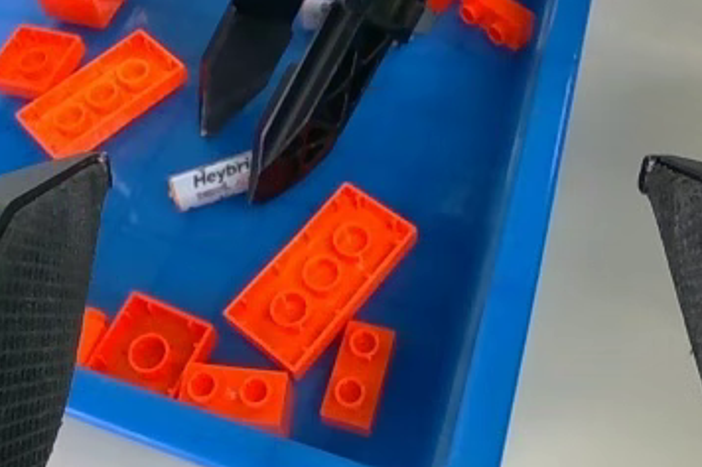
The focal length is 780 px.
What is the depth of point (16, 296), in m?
0.072
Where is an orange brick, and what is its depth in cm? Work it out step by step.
Pixel: (298, 304)
Edge pixels: (259, 348), (383, 207)
Size in pixels = √((383 - 259)² + (348 - 207)²) = 188 px
Real size ≈ 5.8 cm
Depth = focal length · real size / size in pixels = 780 · 5.8 / 188 = 24.1 cm
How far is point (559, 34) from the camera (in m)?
0.227
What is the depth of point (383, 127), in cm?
27.6
